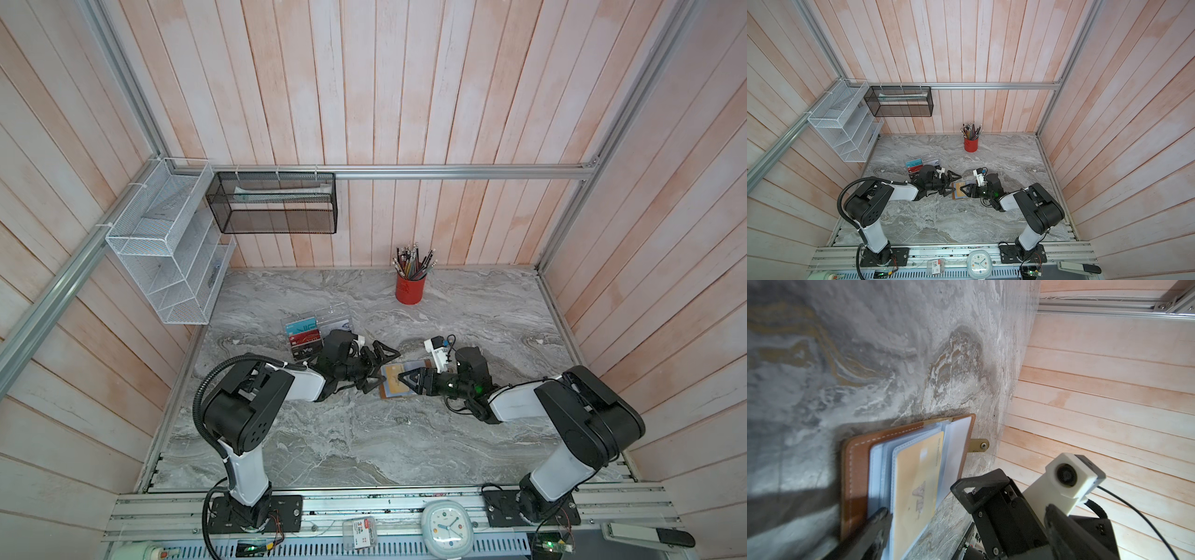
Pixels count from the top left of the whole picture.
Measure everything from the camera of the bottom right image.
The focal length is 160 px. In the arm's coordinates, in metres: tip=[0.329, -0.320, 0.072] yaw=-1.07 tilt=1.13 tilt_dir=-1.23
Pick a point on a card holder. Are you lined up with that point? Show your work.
Card holder: at (855, 469)
Where the gripper would land if it went straight down: (907, 486)
Error right in the image ~ -0.019 m
Error up in the image ~ 0.034 m
Image right, in the arm's axes = (cos(yaw), sin(yaw)) = (cos(-1.07), sin(-1.07)) = (0.480, -0.877)
Image up, in the arm's axes = (-sin(yaw), cos(yaw)) = (0.877, 0.480)
Move = error right * image right + error up * image up = -0.019 * (0.480, -0.877) + 0.034 * (0.877, 0.480) = (0.021, 0.033) m
Goal = tip + move = (0.329, -0.320) + (0.021, 0.033) = (0.350, -0.287) m
Length of the move = sqrt(0.021**2 + 0.033**2) = 0.039 m
Lined up (within 0.02 m)? 0.039 >= 0.02, so no
